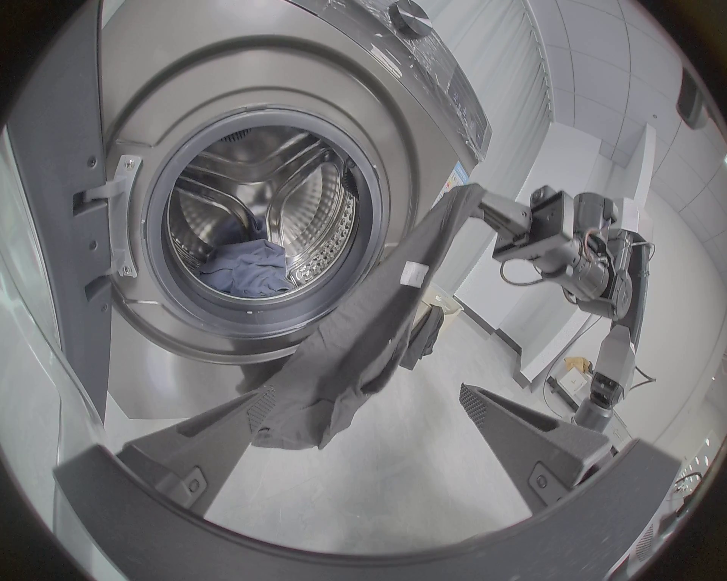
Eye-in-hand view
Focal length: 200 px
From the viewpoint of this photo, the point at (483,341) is 178cm away.
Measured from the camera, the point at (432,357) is 109cm away.
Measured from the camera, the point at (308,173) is 45cm away.
